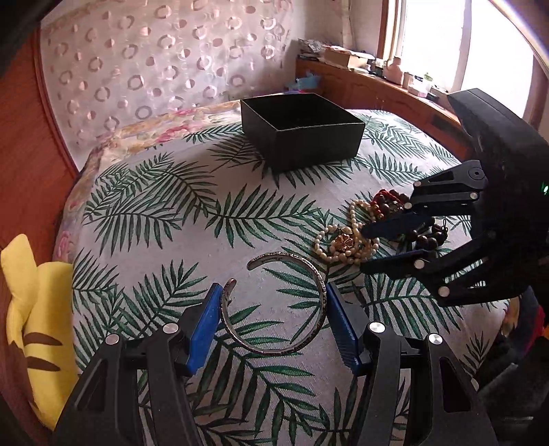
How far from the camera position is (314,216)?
0.20 m

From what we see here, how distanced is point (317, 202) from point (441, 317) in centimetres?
16.9

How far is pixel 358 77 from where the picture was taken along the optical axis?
3.951 feet

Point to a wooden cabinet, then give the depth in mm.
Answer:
(377, 89), 1130 mm

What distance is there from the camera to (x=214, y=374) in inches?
4.53

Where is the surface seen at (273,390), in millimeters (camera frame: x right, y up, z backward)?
(0, -103, -110)

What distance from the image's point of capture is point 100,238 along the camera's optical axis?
0.18 meters

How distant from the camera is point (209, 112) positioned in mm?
1090

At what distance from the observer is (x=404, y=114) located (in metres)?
1.05

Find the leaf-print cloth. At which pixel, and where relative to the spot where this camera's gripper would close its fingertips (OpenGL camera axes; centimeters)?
(172, 206), offset (-10.9, 6.4, -7.6)

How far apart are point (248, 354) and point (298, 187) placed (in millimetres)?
170

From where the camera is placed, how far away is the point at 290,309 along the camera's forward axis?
0.479 feet

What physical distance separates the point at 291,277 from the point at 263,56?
218.7 cm

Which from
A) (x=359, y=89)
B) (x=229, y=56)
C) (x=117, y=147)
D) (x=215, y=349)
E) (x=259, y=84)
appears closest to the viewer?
(x=215, y=349)

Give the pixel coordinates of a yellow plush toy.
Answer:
[38,309]

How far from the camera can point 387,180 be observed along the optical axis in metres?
0.24

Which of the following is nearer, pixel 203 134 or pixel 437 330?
pixel 437 330

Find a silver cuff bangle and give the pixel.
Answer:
[292, 256]

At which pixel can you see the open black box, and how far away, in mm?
[309, 137], 211 mm

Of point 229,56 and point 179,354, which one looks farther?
point 229,56

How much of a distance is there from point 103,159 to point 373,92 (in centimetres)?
176.5

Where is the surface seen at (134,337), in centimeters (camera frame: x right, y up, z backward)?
(-10.9, -8.2, -12.3)
